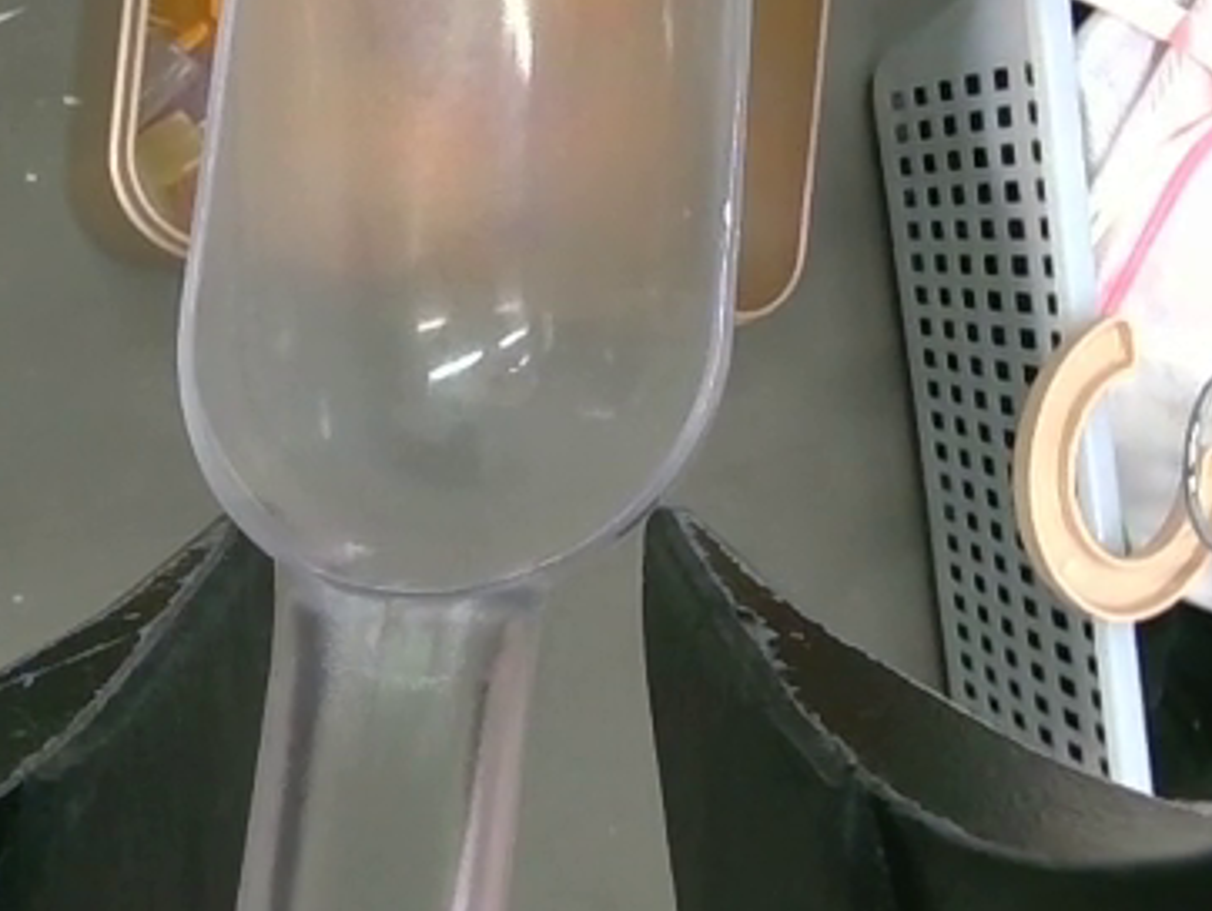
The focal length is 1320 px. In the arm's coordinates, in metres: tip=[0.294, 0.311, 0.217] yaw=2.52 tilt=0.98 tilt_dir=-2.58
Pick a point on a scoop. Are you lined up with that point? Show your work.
Scoop: pixel (460, 313)
Going straight down, the gripper lands at: (459, 544)
Gap right in the picture ≈ 0.000 m
Gap up in the picture ≈ 0.026 m
Picture right, in the arm's axes = (cos(yaw), sin(yaw)) = (cos(2.52), sin(2.52)) = (-0.813, 0.582)
Picture up, in the arm's axes = (-sin(yaw), cos(yaw)) = (-0.582, -0.813)
Move = gap right × picture right + gap up × picture up = 0.000 × (-0.813, 0.582) + 0.026 × (-0.582, -0.813) = (-0.015, -0.021) m
New position = tip + move = (0.294, 0.311) + (-0.015, -0.021) = (0.279, 0.290) m
Distance to move = √((-0.015)² + (-0.021)²) = 0.026 m
Lined up (within 0.02 m)? 0.026 ≥ 0.02, so no
